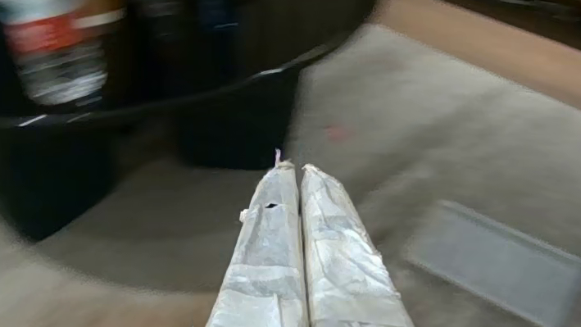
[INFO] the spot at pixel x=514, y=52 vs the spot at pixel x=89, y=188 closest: spot at pixel x=89, y=188
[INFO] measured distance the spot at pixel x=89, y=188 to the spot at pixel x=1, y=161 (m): 0.217
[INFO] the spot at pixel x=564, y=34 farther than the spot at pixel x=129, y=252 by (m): 0.764
